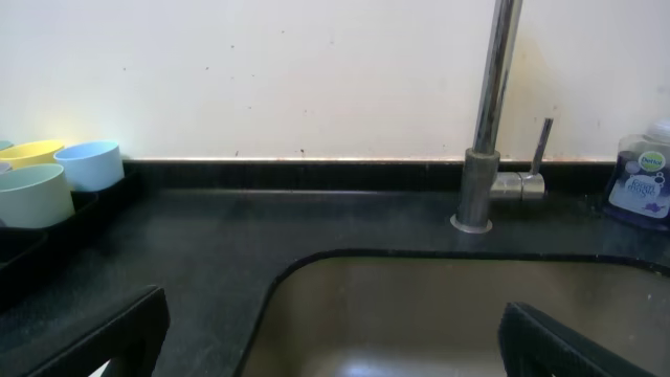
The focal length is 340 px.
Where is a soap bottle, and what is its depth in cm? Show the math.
Pixel: (635, 203)
Opposite edges: (636, 135), (636, 224)
Apparent span = 224 - 135 = 89 px
Real span ≈ 10.8 cm
Depth = focal length * real span / apparent span = 340 * 10.8 / 89 = 41.3 cm
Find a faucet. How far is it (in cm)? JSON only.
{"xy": [487, 184], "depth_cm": 38.3}
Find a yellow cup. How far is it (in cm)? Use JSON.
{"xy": [31, 153], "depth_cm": 49.2}
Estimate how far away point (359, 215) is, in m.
0.444
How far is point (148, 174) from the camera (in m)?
0.523
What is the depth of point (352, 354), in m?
0.371
